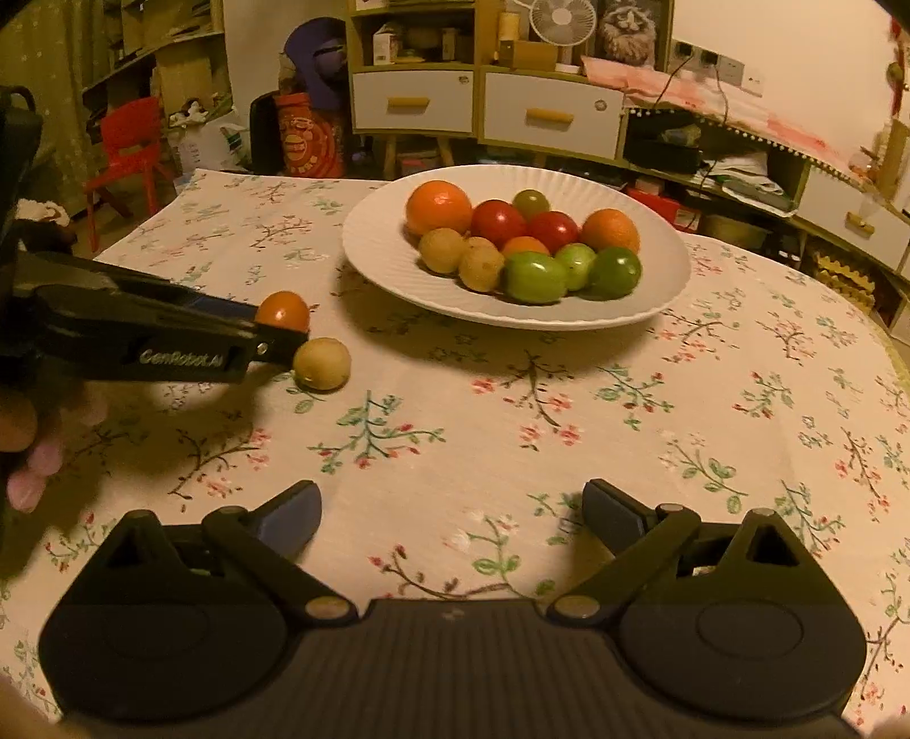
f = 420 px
Prompt: How broad is the tan fruit at (443,247)?
Response: about 25 millimeters

Prompt: i need the depth for the white plate
Response: about 227 millimeters

Prompt: how far between the white plate at (377,247) and the orange fruit at (437,203)
Response: about 43 millimeters

Prompt: For this image, determine the depth of the orange fruit at (437,203).
Response: about 228 millimeters

